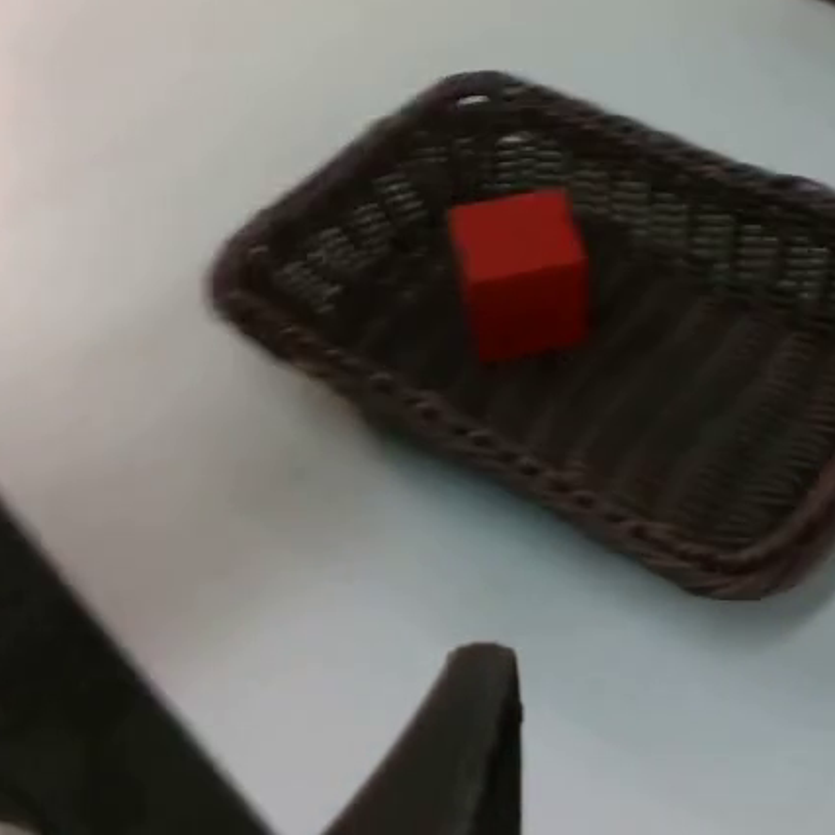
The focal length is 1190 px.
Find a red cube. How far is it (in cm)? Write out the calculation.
Position in the image: (519, 243)
Endpoints: (509, 198), (538, 351)
Size in pixels = sqrt((538 - 509)**2 + (351 - 198)**2) = 156 px
Physical size ~ 6.8 cm
Distance from the camera = focal length * physical size / size in pixels = 1190 * 6.8 / 156 = 51.9 cm
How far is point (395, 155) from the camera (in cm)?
56.4
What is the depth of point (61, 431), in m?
0.532
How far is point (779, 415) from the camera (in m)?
0.492
